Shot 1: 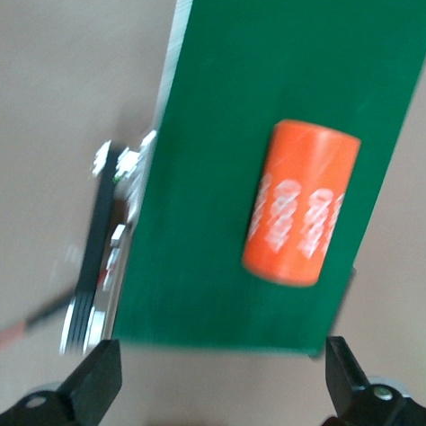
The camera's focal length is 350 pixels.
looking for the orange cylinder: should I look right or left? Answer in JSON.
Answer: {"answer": "right"}
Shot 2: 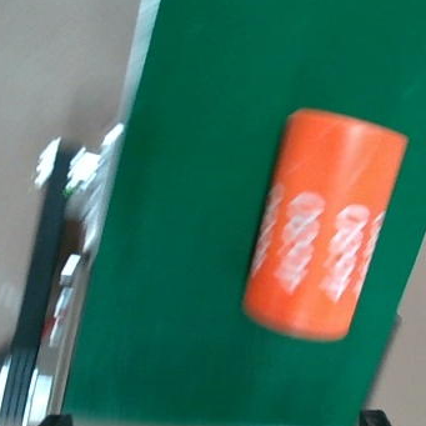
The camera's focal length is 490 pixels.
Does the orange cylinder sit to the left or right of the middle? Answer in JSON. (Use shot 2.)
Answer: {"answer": "right"}
